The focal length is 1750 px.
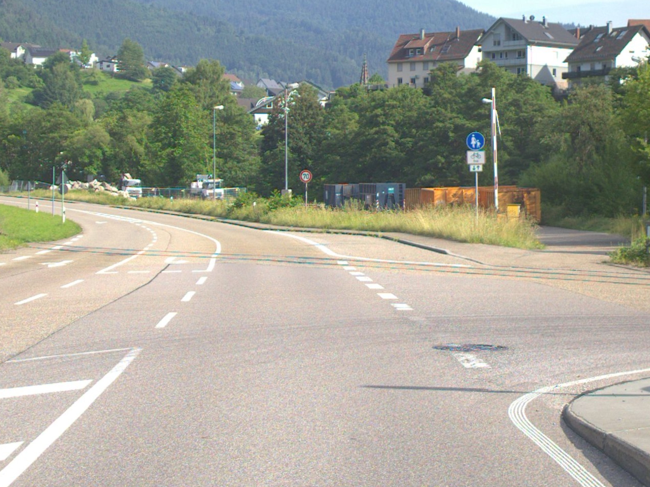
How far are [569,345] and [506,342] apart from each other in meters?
0.66

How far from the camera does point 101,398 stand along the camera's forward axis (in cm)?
1319

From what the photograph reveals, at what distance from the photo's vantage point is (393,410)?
491 inches

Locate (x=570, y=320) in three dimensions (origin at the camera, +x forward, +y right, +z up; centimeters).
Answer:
(2195, 308, -96)

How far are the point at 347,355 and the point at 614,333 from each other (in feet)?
14.3

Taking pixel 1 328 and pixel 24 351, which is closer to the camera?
pixel 24 351

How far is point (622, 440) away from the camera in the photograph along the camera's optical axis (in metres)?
10.1

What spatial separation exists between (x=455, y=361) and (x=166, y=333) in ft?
14.9

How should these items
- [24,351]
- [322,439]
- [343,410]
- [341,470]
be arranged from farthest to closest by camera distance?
[24,351], [343,410], [322,439], [341,470]

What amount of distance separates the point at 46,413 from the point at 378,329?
8.42 metres

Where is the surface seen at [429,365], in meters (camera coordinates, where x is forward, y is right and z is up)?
(15.89, 0.95, -1.10)

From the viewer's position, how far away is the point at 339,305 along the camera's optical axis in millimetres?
24654

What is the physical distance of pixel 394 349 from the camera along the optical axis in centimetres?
1764

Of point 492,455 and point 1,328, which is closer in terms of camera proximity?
point 492,455

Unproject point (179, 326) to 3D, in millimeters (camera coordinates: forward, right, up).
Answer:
(20939, -1741, -996)

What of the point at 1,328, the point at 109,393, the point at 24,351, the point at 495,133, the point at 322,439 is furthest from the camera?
the point at 495,133

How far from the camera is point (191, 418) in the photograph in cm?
1206

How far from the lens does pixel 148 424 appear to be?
38.4 ft

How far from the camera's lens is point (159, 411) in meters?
12.4

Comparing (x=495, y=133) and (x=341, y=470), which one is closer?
(x=341, y=470)

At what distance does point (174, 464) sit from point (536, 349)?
27.0 feet

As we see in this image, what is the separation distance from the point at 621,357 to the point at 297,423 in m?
6.25

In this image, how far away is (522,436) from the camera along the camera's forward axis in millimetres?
11054
